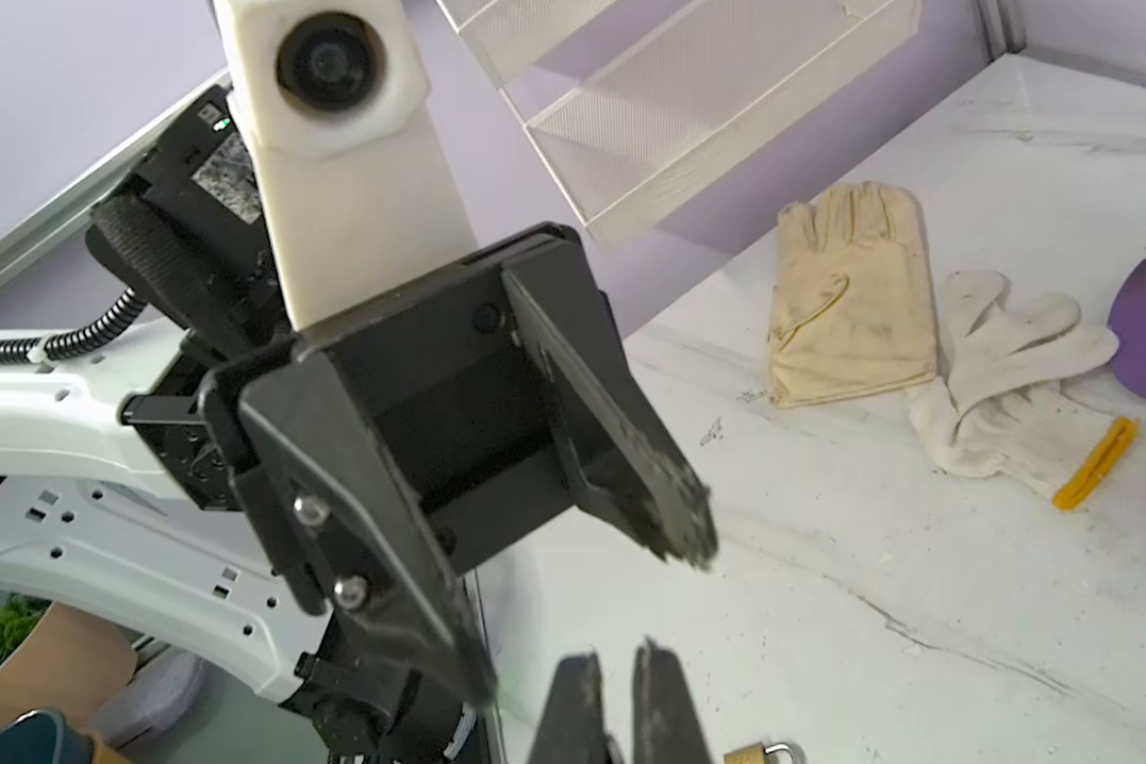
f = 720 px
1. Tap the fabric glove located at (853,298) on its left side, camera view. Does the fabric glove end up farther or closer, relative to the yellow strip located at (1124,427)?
closer
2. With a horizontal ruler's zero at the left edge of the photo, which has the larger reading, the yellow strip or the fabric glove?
the yellow strip
